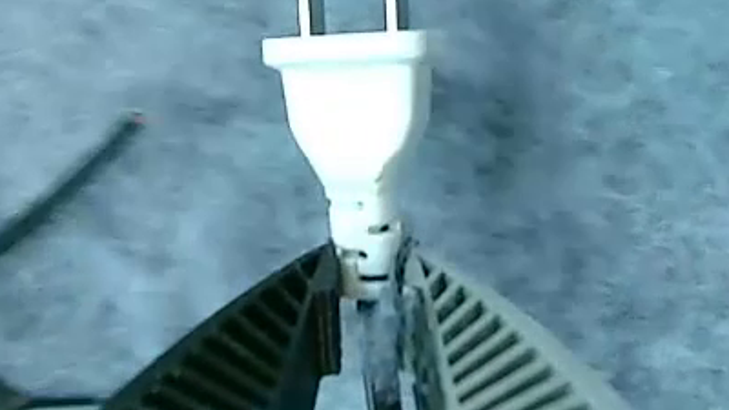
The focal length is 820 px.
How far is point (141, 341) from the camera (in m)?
0.152
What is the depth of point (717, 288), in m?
0.136
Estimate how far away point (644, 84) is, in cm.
12.7
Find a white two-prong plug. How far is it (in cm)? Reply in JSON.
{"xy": [354, 84], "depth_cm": 10.9}
